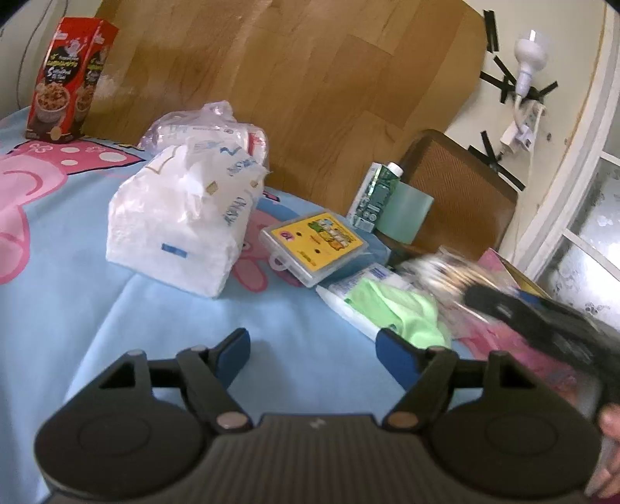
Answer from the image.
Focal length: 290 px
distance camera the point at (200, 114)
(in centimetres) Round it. Close to 37 centimetres.
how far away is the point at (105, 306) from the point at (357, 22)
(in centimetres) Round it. Best guess: 56 centimetres.
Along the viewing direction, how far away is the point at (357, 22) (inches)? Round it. The depth is 15 inches.
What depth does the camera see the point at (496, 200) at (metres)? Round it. About 0.59 metres.
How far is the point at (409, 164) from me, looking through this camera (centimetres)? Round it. Depth: 53 centimetres.
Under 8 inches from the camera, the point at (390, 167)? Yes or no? no
